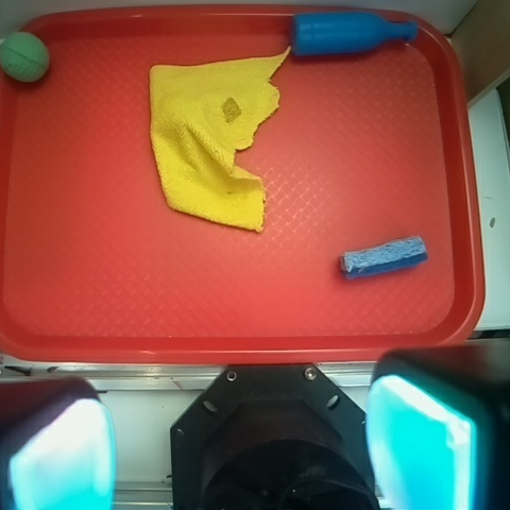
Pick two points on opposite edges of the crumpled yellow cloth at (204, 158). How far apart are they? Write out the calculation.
True span ~ 14.8 cm
Edge pixels: (196, 215), (220, 62)
Apparent span = sqrt((220 - 196)**2 + (215 - 62)**2) = 155 px
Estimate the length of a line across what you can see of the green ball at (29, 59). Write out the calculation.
True span ~ 4.4 cm
Edge pixels: (1, 46), (47, 68)
Apparent span = sqrt((47 - 1)**2 + (68 - 46)**2) = 51 px
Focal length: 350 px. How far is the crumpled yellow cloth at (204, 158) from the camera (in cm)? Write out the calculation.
Distance = focal length * true span / apparent span = 350 * 14.8 / 155 = 33.4 cm
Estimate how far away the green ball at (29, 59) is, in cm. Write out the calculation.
Distance = focal length * true span / apparent span = 350 * 4.4 / 51 = 30.2 cm
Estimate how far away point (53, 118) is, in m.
0.32
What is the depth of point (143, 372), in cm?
30.6
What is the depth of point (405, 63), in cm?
33.1
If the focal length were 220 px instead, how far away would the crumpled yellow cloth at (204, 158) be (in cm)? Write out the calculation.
Distance = focal length * true span / apparent span = 220 * 14.8 / 155 = 21.0 cm
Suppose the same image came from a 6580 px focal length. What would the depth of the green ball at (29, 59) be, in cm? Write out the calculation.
Distance = focal length * true span / apparent span = 6580 * 4.4 / 51 = 567.7 cm
